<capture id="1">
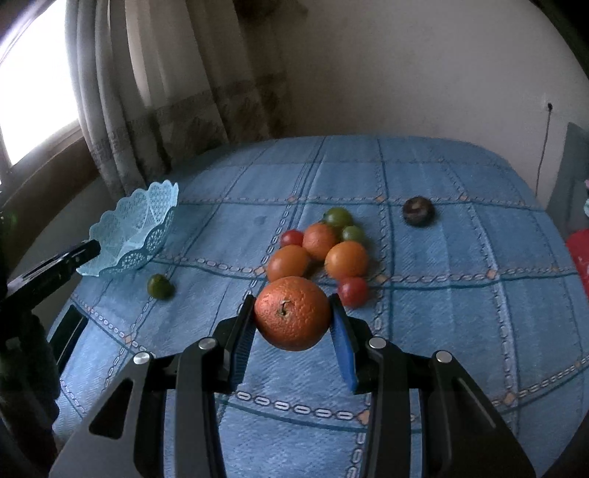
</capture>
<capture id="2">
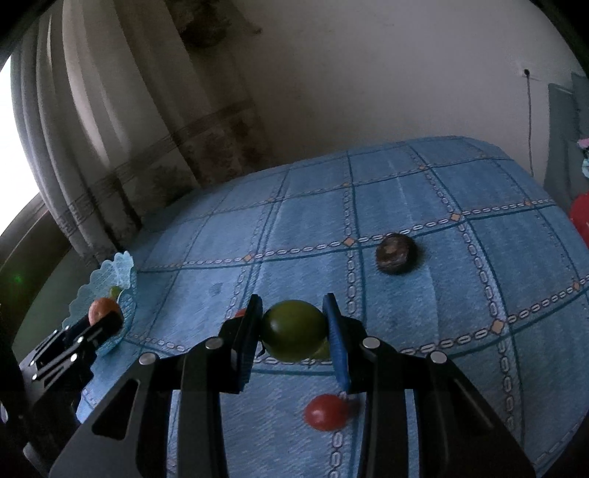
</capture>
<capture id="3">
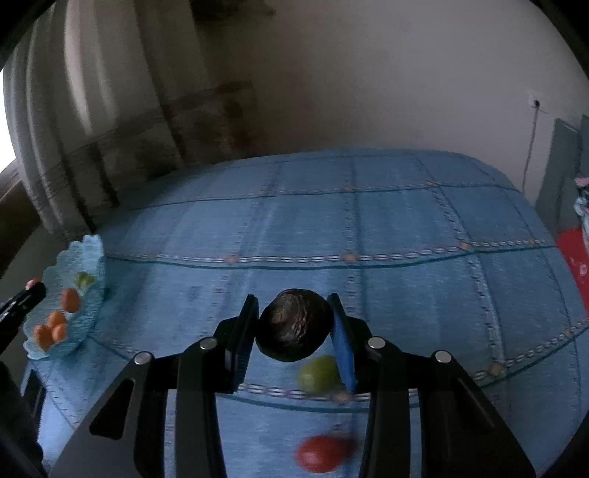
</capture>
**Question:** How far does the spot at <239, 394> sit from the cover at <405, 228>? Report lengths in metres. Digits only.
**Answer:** 0.230

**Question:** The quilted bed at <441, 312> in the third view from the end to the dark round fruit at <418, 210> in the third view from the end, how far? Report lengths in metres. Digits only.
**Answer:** 0.123

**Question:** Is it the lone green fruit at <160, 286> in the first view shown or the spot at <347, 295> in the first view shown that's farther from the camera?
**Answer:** lone green fruit at <160, 286> in the first view shown

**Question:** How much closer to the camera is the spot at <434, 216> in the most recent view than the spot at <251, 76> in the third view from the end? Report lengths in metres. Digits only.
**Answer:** 0.436

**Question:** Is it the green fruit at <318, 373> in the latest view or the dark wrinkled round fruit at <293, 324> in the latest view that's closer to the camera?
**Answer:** dark wrinkled round fruit

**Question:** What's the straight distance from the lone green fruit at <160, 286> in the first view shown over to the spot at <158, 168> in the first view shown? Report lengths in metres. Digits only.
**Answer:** 0.390

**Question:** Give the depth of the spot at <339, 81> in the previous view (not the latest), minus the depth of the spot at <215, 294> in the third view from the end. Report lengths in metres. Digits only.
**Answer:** 0.600

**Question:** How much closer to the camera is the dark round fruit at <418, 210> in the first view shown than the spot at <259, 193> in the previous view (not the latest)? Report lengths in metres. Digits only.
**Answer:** 0.177

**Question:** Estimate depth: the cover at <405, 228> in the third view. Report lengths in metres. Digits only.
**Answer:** 0.229

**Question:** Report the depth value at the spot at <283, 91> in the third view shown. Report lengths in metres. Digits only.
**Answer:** 0.882

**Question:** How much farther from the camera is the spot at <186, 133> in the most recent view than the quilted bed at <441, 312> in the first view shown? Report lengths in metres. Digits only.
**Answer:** 0.436

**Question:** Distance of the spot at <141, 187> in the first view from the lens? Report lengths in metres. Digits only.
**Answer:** 0.414

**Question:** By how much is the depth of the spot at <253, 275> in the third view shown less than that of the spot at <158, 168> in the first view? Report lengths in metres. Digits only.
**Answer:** 0.247

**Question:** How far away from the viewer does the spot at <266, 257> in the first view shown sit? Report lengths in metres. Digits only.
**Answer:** 0.254

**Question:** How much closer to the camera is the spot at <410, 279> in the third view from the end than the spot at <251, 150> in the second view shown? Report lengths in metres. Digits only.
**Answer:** 0.882

